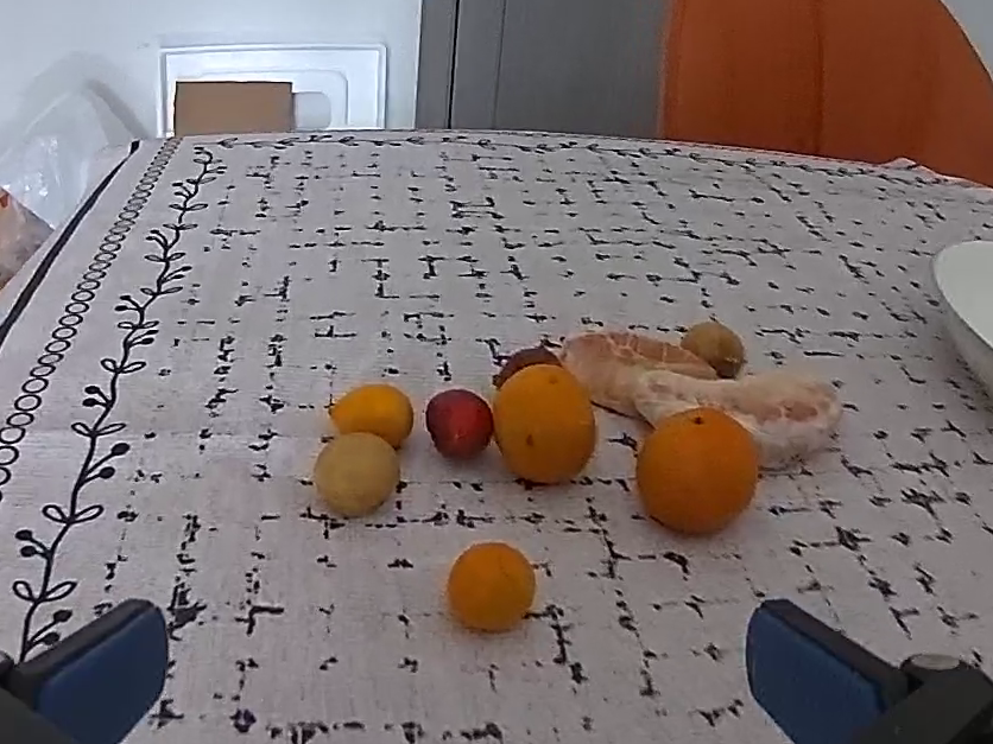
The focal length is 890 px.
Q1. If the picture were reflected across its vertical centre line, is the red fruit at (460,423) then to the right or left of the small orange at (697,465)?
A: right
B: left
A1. A

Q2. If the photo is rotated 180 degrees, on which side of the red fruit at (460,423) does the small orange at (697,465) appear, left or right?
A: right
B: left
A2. B

